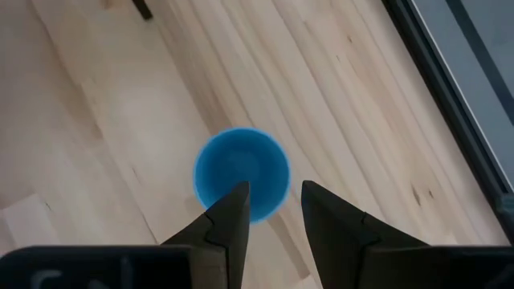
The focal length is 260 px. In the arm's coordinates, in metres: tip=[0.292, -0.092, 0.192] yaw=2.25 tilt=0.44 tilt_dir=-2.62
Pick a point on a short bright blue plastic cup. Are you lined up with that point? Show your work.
Short bright blue plastic cup: pixel (242, 156)
Spot straight below the gripper: (251, 173)
Error right in the picture ≈ -0.012 m
Error up in the picture ≈ 0.021 m
Picture right, in the arm's axes = (cos(yaw), sin(yaw)) = (cos(2.25), sin(2.25)) = (-0.628, 0.778)
Picture up, in the arm's axes = (-sin(yaw), cos(yaw)) = (-0.778, -0.628)
Move = error right · picture right + error up · picture up = -0.012 · (-0.628, 0.778) + 0.021 · (-0.778, -0.628) = (-0.009, -0.023) m
New position = tip + move = (0.292, -0.092) + (-0.009, -0.023) = (0.283, -0.115) m
Distance to move = √((-0.009)² + (-0.023)²) = 0.025 m
Lined up (within 0.02 m)? 0.025 ≥ 0.02, so no
